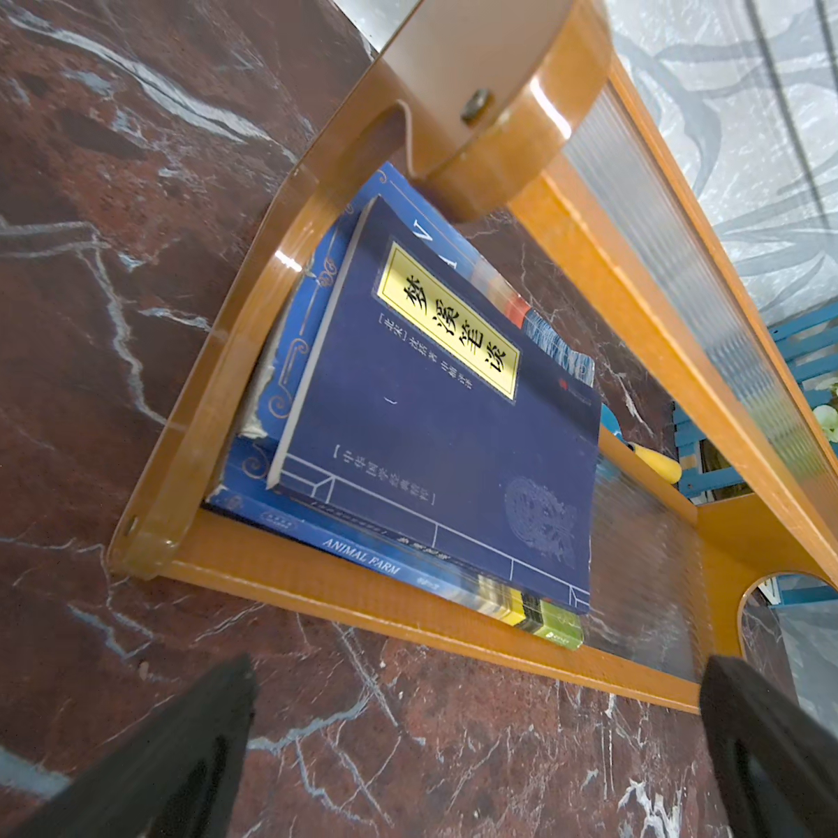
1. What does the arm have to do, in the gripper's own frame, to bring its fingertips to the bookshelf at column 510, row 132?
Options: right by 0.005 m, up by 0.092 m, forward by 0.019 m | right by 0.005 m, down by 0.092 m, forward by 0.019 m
right by 0.005 m, up by 0.092 m, forward by 0.019 m
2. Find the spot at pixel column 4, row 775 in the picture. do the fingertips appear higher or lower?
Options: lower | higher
higher
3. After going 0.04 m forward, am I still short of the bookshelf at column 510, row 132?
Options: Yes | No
No
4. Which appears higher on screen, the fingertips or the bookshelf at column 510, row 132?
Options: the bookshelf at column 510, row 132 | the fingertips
the bookshelf at column 510, row 132
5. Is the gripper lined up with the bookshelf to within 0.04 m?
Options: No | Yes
No
